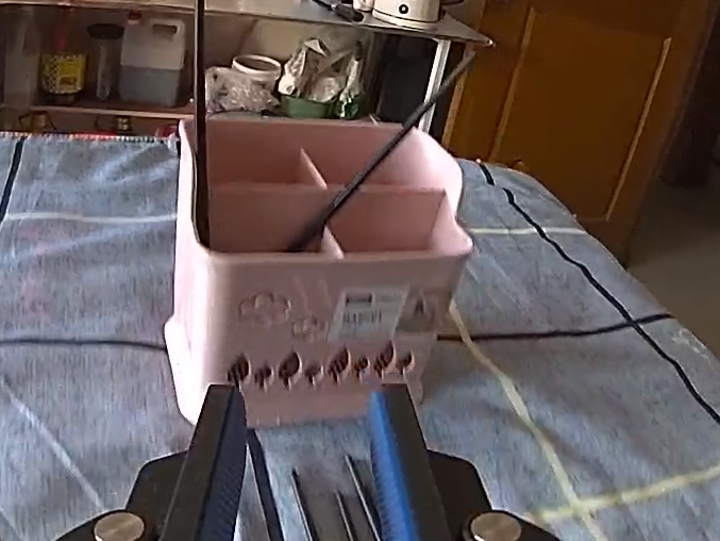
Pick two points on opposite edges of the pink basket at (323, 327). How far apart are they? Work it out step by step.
Real span: about 17.1 cm
Edge pixels: (309, 418), (329, 122)
Span in the image = sqrt((329 - 309)^2 + (418 - 122)^2) = 297 px
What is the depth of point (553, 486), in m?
0.336
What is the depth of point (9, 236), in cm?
45.3
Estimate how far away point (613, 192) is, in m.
1.886
